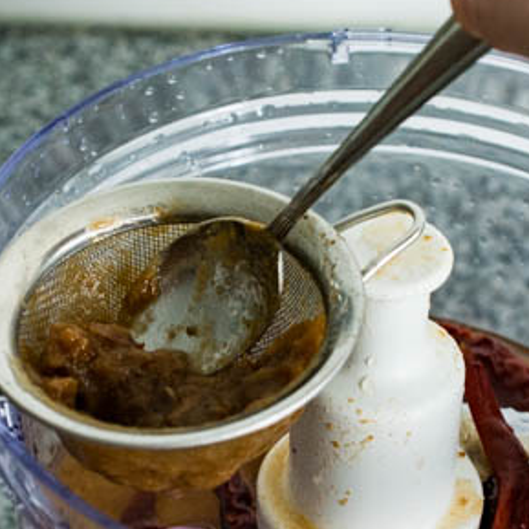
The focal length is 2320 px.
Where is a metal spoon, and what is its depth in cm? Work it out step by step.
Location: (248, 257)
Endpoints: (156, 348), (467, 33)
Size in pixels = √((467 - 156)² + (348 - 33)²) = 443 px
Physical size ≈ 11.7 cm
Depth = focal length · physical size / size in pixels = 2320 · 11.7 / 443 = 61.3 cm
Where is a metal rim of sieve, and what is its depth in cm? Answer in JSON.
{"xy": [161, 209], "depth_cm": 61.8}
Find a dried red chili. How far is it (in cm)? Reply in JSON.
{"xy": [509, 485], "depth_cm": 64.7}
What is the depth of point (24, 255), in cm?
59.7
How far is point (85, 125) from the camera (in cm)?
68.9
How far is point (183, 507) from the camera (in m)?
0.66
